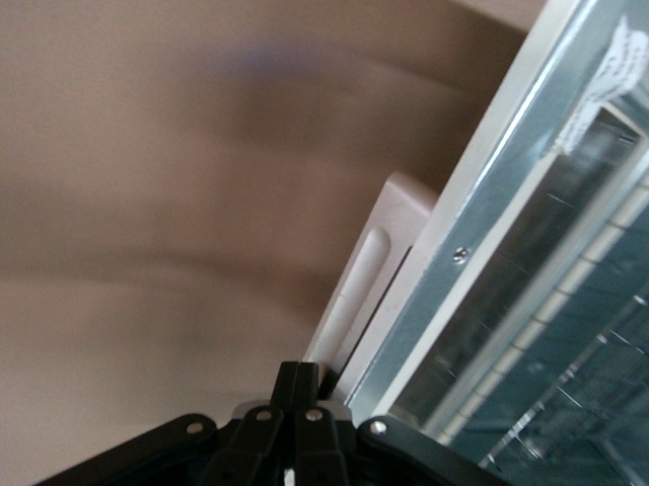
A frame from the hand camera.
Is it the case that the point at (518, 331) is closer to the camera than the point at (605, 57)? no
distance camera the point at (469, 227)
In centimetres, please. I'd say 11.2 centimeters.
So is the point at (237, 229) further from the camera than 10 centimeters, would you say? yes
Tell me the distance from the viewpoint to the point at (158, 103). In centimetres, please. The depth is 16.6 centimeters.
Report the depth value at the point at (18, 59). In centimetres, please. The camera is 14.7 centimeters from the point at (18, 59).
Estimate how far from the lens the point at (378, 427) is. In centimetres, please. Roughly 10.2 centimeters.
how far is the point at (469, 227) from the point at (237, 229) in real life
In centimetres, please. ~13.0 centimeters
